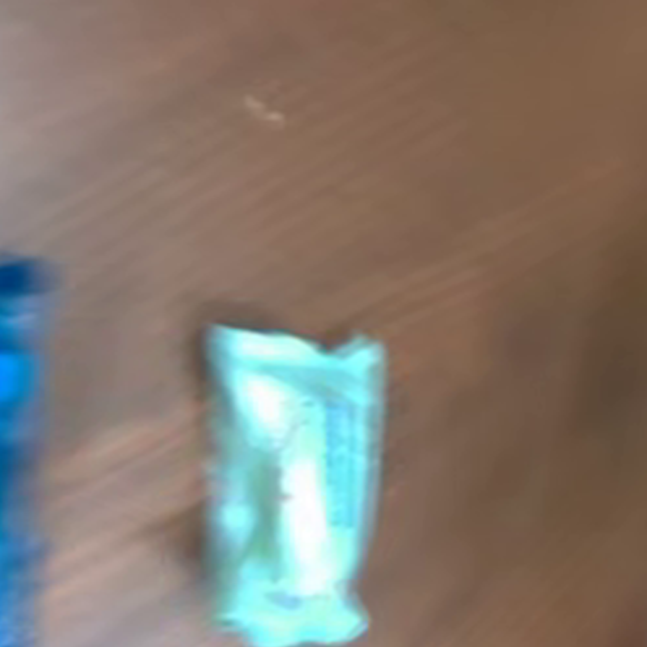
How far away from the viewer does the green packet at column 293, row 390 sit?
Depth: 36.4 centimeters.
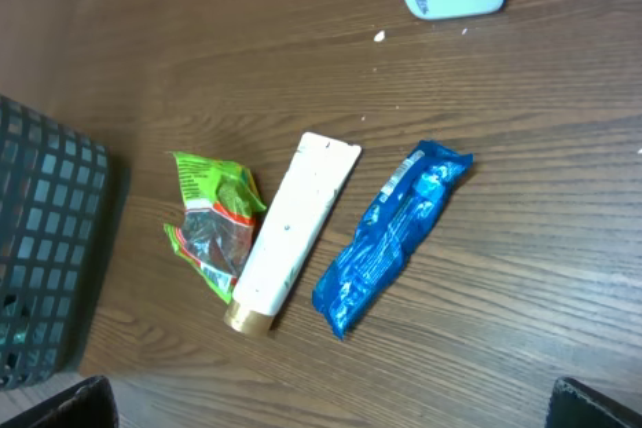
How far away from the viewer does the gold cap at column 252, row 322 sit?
Depth: 43.7 centimeters.
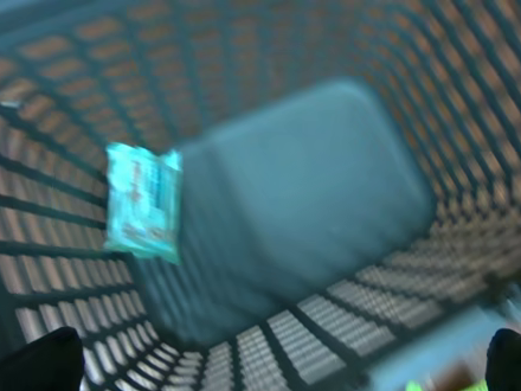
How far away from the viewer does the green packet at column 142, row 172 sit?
Depth: 41.1 centimeters.
